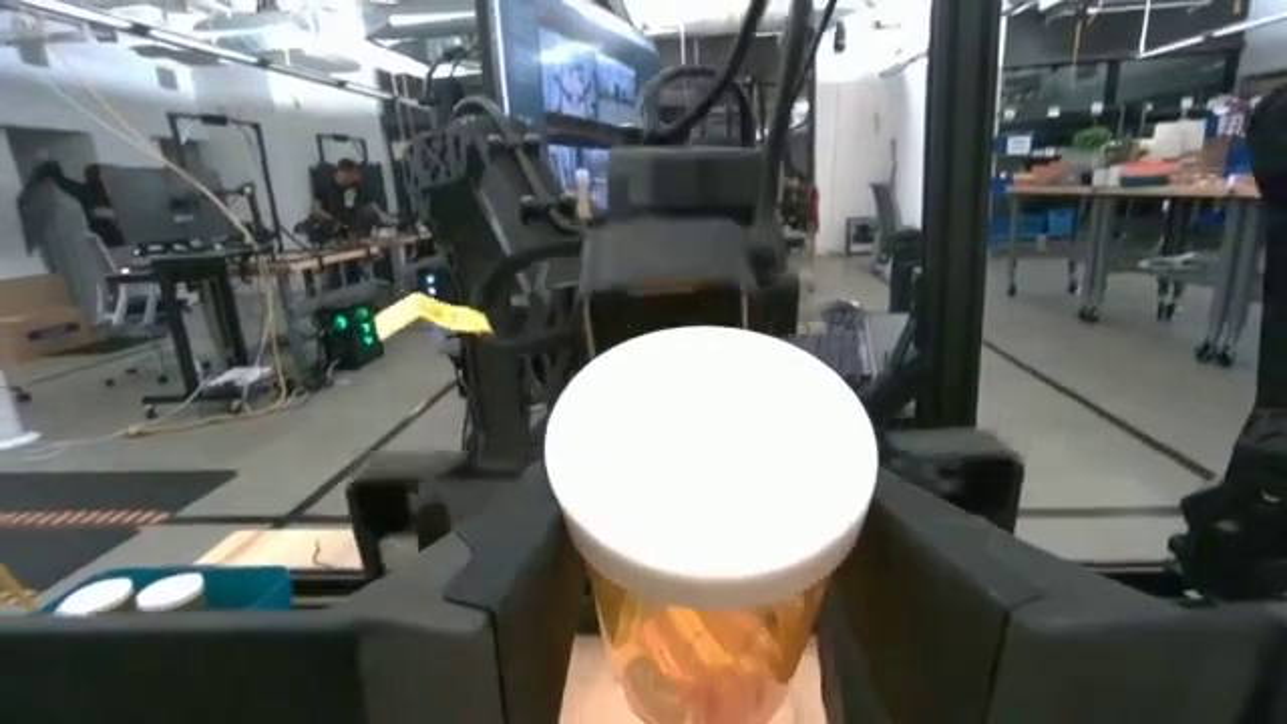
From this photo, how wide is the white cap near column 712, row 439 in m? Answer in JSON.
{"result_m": 0.042}
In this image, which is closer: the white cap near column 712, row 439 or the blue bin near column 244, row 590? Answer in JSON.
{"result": "white cap"}
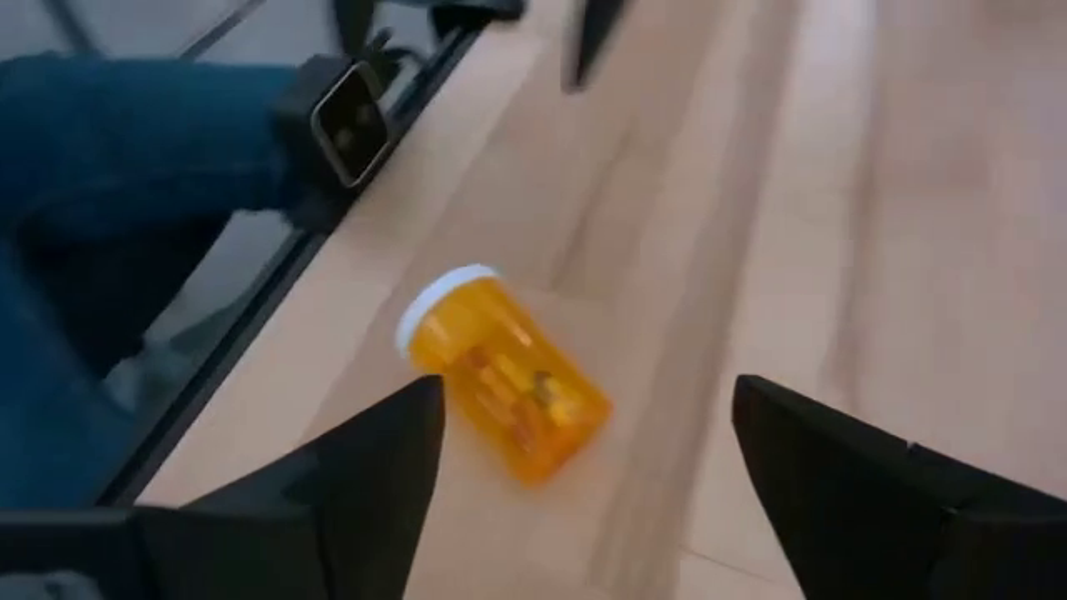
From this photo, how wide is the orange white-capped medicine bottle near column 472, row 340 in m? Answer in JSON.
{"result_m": 0.038}
